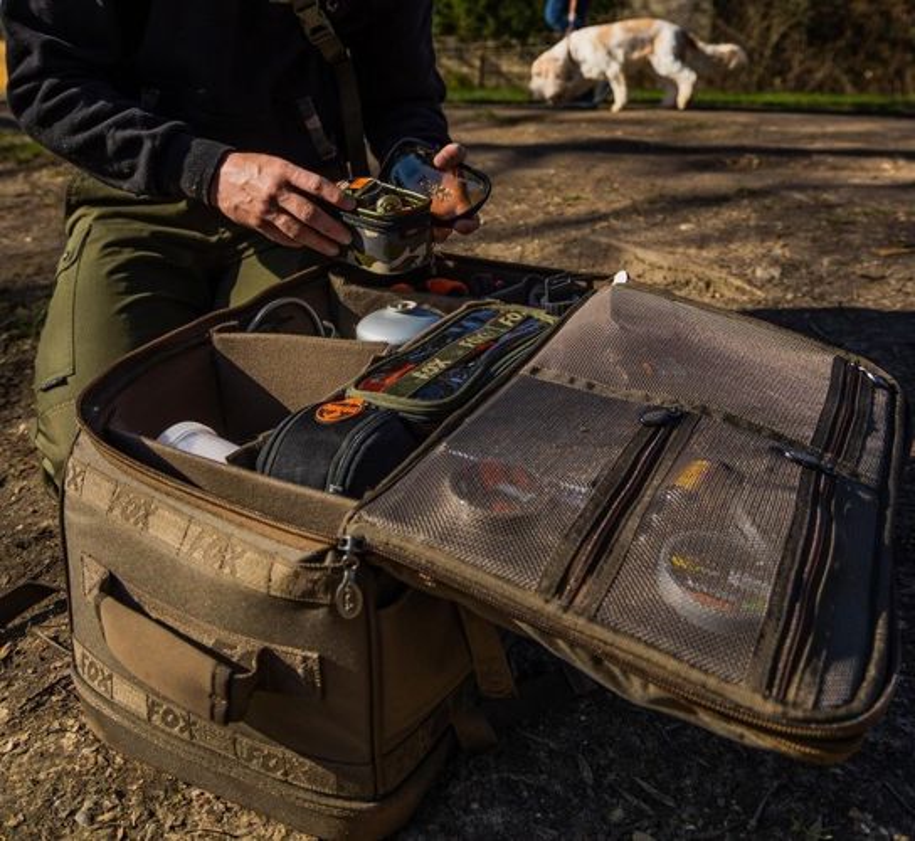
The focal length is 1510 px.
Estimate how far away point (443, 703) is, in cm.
120.1
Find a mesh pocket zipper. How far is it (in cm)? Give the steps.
Location: (814, 537)
Edge pixels: (781, 698), (851, 365)
Apparent size = √((851 - 781)² + (698 - 365)²) = 340 px
True size ≈ 24.2 cm
Depth = focal length · true size / apparent size = 1510 · 24.2 / 340 = 107.5 cm
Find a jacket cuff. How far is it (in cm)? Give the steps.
Location: (192, 165)
Edge pixels: (174, 194), (209, 140)
Apparent size = √((209 - 174)² + (194 - 140)²) = 64 px
True size ≈ 6.3 cm
Depth = focal length · true size / apparent size = 1510 · 6.3 / 64 = 148.6 cm
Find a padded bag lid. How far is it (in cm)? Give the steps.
Location: (676, 517)
Edge pixels: (439, 436), (888, 592)
Apparent size = √((888 - 439)² + (592 - 436)²) = 475 px
True size ≈ 34.1 cm
Depth = focal length · true size / apparent size = 1510 · 34.1 / 475 = 108.4 cm
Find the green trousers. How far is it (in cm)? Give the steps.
Location: (137, 290)
Edge pixels: (36, 384), (221, 216)
Apparent size = √((221 - 36)² + (384 - 216)²) = 250 px
True size ≈ 26.4 cm
Depth = focal length · true size / apparent size = 1510 · 26.4 / 250 = 159.5 cm
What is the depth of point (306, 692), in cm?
112.5
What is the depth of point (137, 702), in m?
1.21
